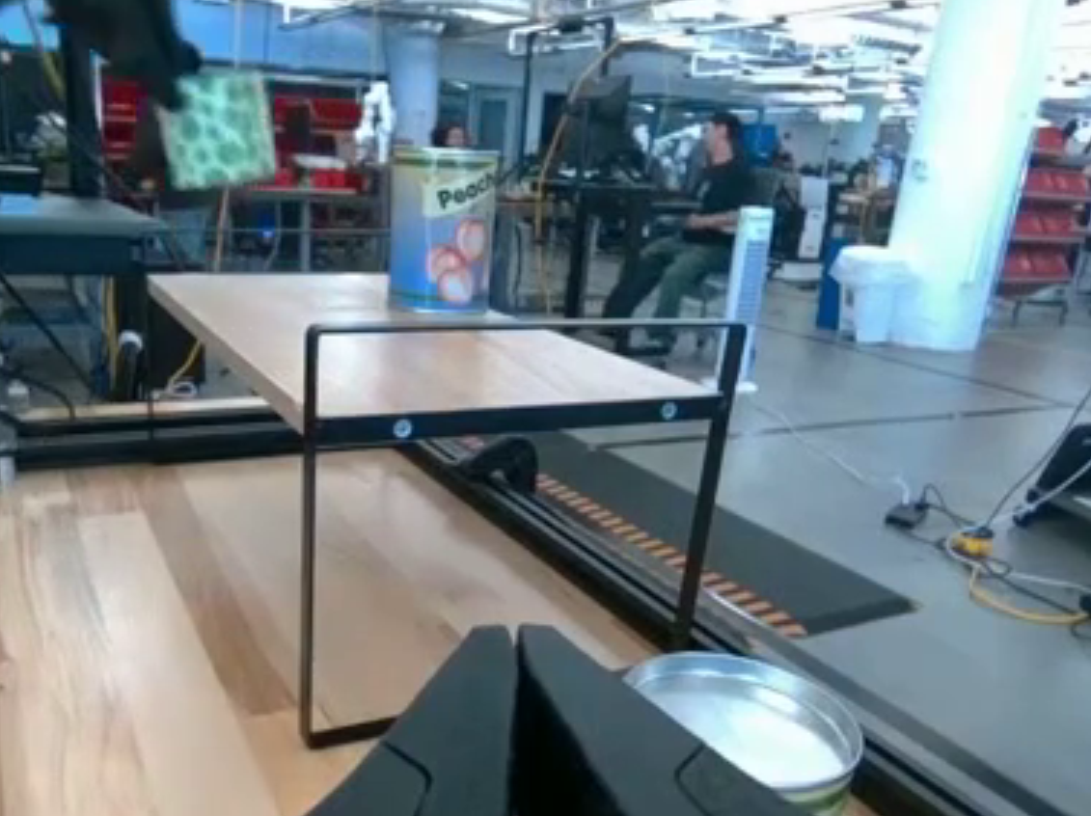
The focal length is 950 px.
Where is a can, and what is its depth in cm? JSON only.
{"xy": [444, 186], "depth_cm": 55.9}
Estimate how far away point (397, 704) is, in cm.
43.7
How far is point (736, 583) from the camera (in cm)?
259.2
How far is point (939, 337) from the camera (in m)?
4.136
